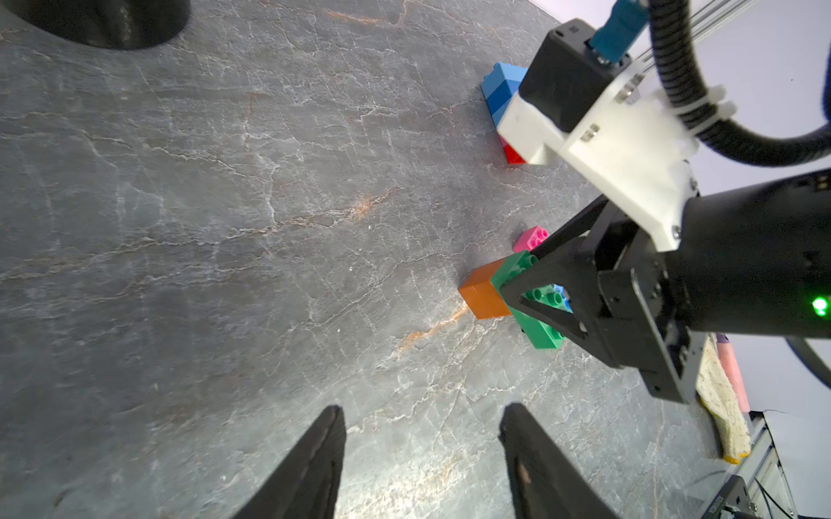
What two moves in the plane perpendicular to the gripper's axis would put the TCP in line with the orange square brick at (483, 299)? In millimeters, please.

right: 51mm and down: 47mm

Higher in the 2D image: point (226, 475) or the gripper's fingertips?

the gripper's fingertips

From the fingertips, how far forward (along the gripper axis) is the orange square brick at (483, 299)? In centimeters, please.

13.1cm

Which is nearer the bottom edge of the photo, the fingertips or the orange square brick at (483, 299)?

the fingertips

